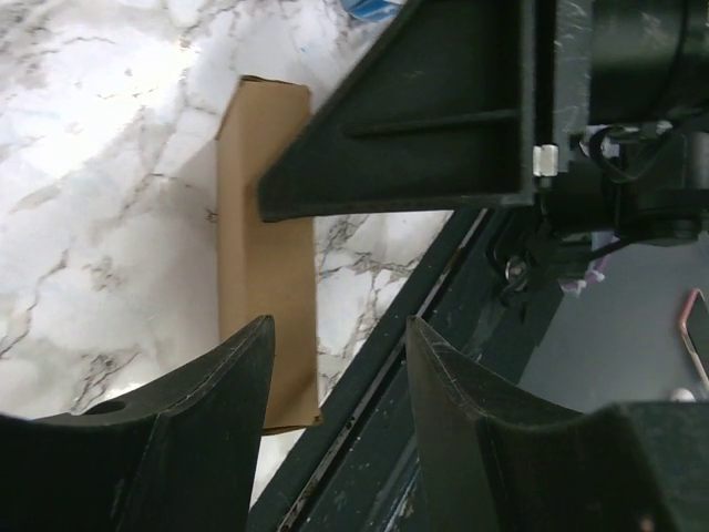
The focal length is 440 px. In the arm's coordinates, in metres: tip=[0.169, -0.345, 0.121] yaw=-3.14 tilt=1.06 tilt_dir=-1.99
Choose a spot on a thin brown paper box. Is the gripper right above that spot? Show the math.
Thin brown paper box: pixel (267, 263)
Going straight down, the gripper lands at: (308, 322)
Gap right in the image ~ -0.019 m
Gap up in the image ~ 0.022 m
Image right, in the arm's axes = (cos(yaw), sin(yaw)) = (cos(-3.14), sin(-3.14)) = (-1.000, -0.002)
Image up, in the arm's axes = (-sin(yaw), cos(yaw)) = (0.002, -1.000)
Move = gap right * image right + gap up * image up = -0.019 * (-1.000, -0.002) + 0.022 * (0.002, -1.000) = (0.019, -0.022) m
Target = tip + move = (0.169, -0.345) + (0.019, -0.022) = (0.188, -0.367) m
Distance to move = sqrt(0.019**2 + (-0.022)**2) = 0.029 m
Lined up (within 0.02 m)? 0.029 >= 0.02, so no
